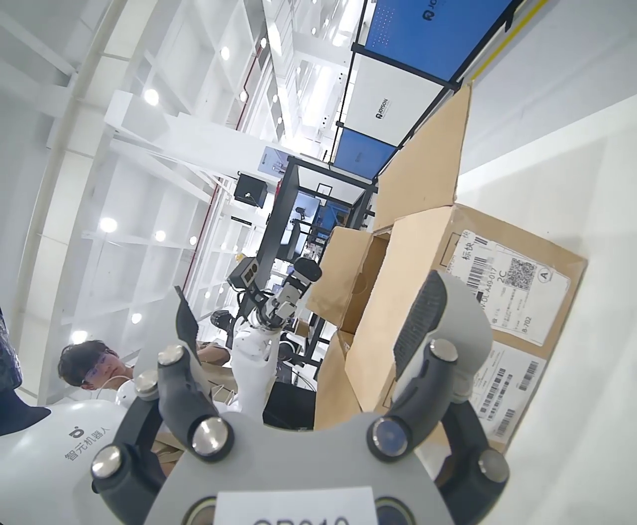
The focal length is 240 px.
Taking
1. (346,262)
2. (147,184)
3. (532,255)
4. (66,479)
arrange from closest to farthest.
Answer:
1. (532,255)
2. (66,479)
3. (346,262)
4. (147,184)

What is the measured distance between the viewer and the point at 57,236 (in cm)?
343.5

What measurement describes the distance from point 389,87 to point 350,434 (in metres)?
3.252

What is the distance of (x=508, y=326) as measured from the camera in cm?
22.5

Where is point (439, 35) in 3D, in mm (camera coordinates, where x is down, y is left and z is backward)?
(-1898, -1073, -1887)

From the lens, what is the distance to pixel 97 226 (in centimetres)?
407.0

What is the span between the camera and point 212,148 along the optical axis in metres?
4.059

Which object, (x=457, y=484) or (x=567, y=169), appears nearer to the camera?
(x=457, y=484)

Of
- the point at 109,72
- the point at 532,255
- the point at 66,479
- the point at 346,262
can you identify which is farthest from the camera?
the point at 109,72

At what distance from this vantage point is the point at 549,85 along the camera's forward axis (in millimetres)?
1095

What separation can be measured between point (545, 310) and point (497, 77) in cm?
226.1

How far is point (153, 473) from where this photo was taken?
6.7 centimetres

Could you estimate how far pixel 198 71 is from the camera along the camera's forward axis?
15.576 ft

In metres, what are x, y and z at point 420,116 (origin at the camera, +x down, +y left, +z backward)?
(-1.679, -1.263, -2.760)

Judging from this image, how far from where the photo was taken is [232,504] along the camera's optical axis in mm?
50

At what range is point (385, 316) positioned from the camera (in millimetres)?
290

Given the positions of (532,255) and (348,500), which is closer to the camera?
(348,500)

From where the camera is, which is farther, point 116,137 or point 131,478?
point 116,137

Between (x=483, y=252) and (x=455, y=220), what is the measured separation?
0.135 feet

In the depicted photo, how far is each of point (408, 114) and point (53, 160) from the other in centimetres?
514.8

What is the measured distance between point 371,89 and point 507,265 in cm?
315.0

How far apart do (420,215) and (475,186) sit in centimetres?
30.8

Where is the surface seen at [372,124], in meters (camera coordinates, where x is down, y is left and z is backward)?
(-1.788, -0.798, -3.164)
